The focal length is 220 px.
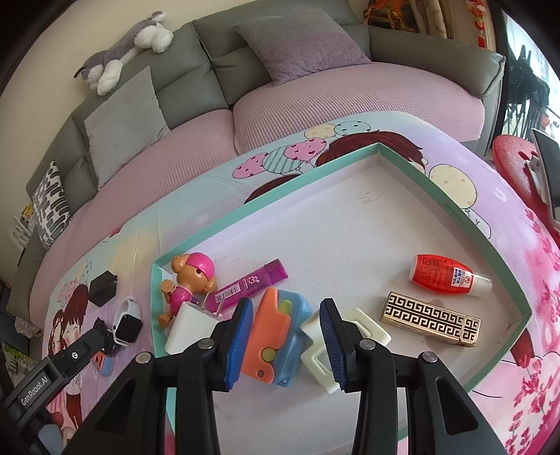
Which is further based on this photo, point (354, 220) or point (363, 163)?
point (363, 163)

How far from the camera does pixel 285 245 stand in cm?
20.4

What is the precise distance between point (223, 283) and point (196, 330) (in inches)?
2.84

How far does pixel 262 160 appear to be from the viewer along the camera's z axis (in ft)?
1.00

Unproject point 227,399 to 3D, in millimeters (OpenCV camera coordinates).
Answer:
(-47, 127, 143)

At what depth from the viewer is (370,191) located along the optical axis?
20.8 cm

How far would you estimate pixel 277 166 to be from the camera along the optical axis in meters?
0.28

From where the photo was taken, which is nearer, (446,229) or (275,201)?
(446,229)

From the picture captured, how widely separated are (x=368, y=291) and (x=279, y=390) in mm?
104

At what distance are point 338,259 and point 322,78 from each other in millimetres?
615

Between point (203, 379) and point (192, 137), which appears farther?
point (192, 137)

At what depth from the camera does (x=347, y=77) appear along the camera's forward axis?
46.5 cm

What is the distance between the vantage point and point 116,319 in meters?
0.21

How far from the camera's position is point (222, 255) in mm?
222

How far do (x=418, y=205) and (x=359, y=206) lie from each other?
0.06 metres

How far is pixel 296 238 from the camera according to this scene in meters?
0.20

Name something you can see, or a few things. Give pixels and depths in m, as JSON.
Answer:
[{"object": "tray", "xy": [266, 199], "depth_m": 0.213}, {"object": "purple case", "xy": [252, 285], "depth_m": 0.180}, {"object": "red bottle", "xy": [444, 280], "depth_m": 0.124}]

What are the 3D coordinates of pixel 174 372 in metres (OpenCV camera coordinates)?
(-0.042, 0.048, 0.065)
